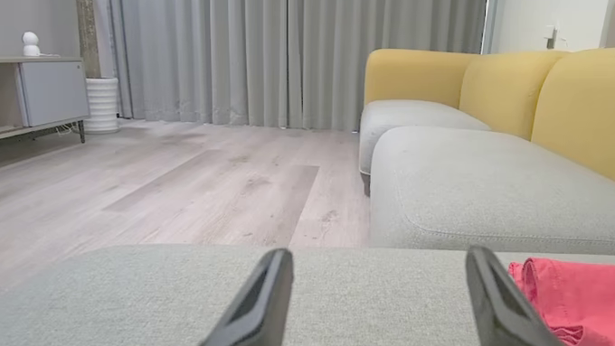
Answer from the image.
In this picture, how far from the camera is the spot at pixel (53, 118), in m? Return JSON. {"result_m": 2.58}
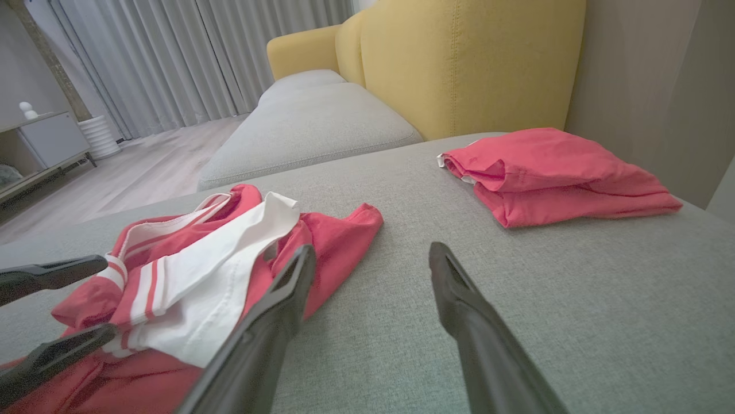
In this picture, how far from the camera is the spot at pixel (563, 230), in m? Return JSON. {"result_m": 0.24}
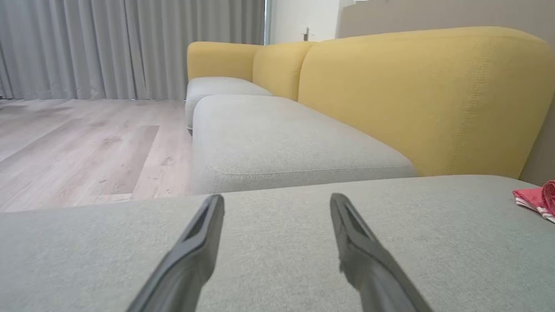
In this picture, how far from the camera is the spot at pixel (392, 184), in m? Return JSON. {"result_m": 0.45}
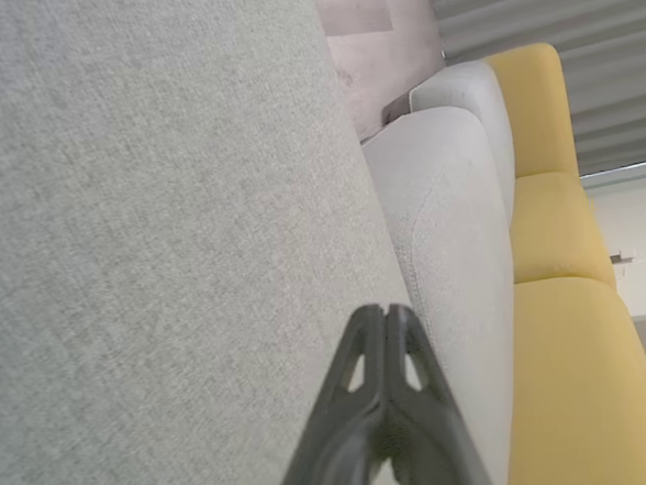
In this picture, how far from the camera is the spot at pixel (313, 243), in m? Return JSON. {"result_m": 0.28}
